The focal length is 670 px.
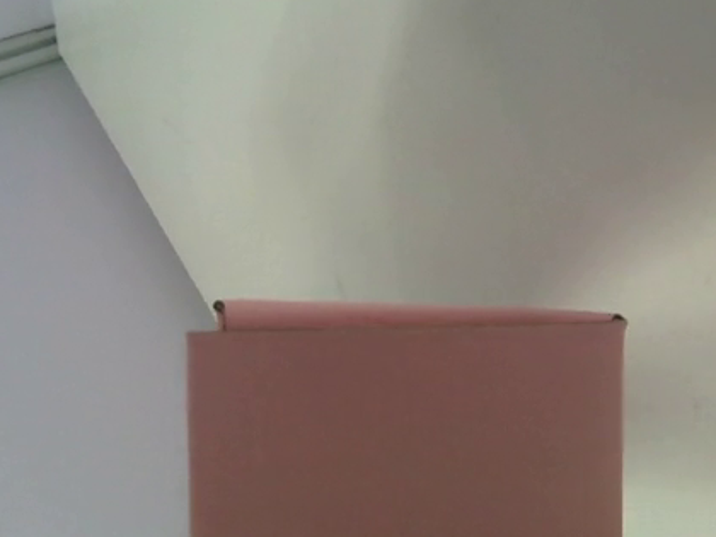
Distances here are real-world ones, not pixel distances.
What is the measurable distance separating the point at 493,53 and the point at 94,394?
1.925ft

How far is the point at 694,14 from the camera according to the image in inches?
5.67

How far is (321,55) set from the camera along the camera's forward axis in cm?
28.3

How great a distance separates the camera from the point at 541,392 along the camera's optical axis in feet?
0.208

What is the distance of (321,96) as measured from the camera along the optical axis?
0.982 feet

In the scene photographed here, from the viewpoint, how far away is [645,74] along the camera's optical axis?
0.160m

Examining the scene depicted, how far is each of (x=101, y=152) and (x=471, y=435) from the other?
0.733 m

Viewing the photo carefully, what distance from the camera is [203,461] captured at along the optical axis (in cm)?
6.2

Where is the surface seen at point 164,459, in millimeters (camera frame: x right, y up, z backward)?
(-195, -193, -672)

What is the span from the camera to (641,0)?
0.153 meters

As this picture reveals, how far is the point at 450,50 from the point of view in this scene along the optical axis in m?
0.216

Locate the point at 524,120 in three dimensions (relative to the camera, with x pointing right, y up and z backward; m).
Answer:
(0.050, 0.045, -0.202)

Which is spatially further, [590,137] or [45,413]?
[45,413]

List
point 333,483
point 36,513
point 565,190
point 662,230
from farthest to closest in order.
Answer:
1. point 36,513
2. point 565,190
3. point 662,230
4. point 333,483

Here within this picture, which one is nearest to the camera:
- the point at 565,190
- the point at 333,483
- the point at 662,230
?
the point at 333,483

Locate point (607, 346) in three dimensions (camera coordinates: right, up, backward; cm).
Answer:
(2.5, -0.8, -6.4)

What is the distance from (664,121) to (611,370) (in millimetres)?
119

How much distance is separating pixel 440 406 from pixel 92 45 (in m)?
0.623

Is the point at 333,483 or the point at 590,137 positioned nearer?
the point at 333,483

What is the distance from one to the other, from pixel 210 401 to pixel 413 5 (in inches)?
7.46

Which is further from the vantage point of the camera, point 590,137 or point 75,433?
point 75,433

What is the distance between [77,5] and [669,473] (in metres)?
0.575

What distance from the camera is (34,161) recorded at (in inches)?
27.73
